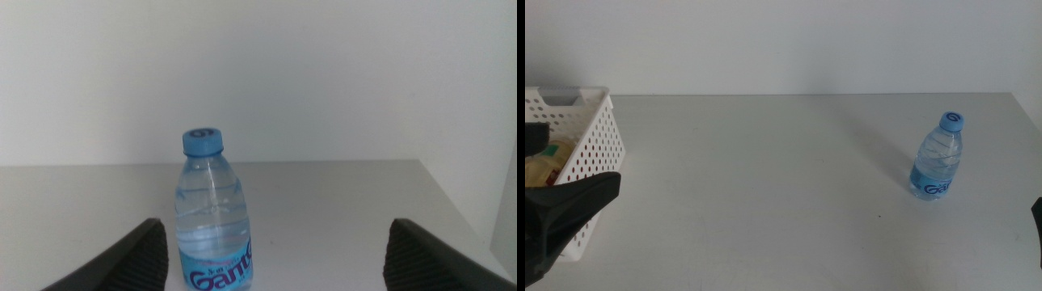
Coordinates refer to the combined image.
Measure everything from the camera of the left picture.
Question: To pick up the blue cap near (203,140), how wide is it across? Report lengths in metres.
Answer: Somewhere near 0.033m.

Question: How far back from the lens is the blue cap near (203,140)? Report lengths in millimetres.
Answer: It's roughly 301mm from the lens.

